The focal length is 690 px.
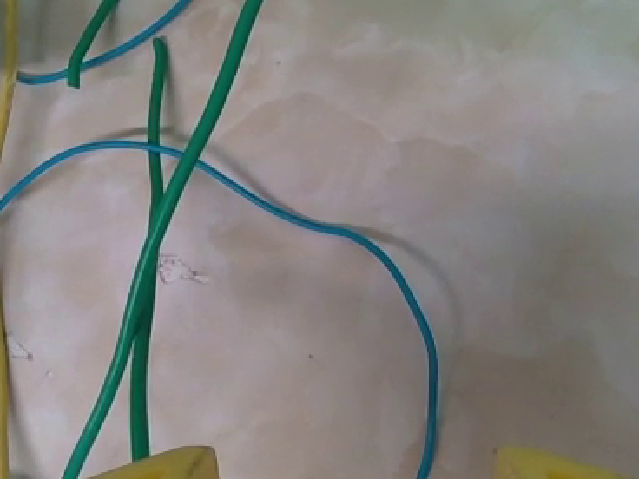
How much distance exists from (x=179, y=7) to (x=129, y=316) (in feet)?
0.279

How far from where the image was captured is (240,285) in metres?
0.168

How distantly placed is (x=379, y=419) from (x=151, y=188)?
83 mm

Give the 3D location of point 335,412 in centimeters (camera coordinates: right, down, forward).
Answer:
(0.4, 3.9, 15.5)

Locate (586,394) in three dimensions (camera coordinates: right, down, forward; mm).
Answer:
(55, 32, 139)

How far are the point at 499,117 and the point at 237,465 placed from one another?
10.1cm

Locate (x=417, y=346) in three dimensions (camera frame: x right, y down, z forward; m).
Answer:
(0.022, 0.024, 0.152)

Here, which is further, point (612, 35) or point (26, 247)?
point (26, 247)

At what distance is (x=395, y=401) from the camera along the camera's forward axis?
151 mm

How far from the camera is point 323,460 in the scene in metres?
0.154

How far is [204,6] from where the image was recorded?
186mm

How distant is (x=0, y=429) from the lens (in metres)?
0.181

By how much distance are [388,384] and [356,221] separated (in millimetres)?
38

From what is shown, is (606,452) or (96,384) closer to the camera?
(606,452)

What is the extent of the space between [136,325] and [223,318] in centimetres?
2.2

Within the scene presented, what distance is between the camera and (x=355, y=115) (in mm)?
166

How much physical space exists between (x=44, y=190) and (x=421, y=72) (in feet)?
0.356

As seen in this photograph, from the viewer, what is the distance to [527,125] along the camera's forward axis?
0.498 feet

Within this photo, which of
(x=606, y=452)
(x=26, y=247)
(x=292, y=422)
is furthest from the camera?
(x=26, y=247)

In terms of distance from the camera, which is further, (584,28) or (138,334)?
(138,334)

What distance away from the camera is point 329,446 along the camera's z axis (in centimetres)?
15.5

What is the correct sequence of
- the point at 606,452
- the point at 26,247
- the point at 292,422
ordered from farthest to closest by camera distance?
1. the point at 26,247
2. the point at 292,422
3. the point at 606,452

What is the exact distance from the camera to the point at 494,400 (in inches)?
5.69
